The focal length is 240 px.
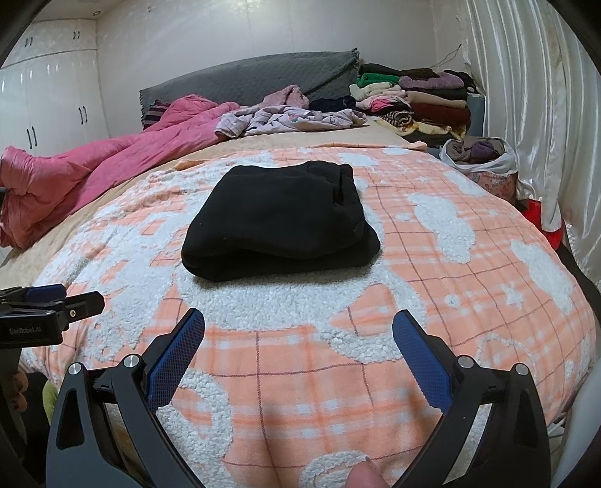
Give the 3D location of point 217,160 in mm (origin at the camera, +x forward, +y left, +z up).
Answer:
(655, 254, 258)

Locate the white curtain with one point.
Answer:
[529, 93]

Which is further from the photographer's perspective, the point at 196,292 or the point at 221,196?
the point at 221,196

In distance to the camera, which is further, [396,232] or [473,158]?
[473,158]

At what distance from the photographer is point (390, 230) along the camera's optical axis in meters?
0.273

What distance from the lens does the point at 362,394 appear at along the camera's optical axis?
13.5 centimetres

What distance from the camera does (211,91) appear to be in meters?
1.684

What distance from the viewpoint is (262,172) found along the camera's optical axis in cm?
35.0

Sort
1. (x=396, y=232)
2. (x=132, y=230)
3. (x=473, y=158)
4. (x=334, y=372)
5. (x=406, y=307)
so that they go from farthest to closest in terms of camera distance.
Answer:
(x=473, y=158) → (x=132, y=230) → (x=396, y=232) → (x=406, y=307) → (x=334, y=372)

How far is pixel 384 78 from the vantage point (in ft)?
4.462

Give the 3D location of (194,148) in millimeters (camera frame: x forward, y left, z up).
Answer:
(915, 477, 434)

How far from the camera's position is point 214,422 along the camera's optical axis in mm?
123

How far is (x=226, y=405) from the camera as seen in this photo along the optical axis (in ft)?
0.443

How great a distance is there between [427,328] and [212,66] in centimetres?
255.9

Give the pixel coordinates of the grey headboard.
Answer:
(243, 77)

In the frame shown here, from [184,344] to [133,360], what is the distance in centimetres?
2.6

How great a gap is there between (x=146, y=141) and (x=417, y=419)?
1248mm

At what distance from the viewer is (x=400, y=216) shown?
300 millimetres

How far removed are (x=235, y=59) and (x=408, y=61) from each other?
167.0 cm
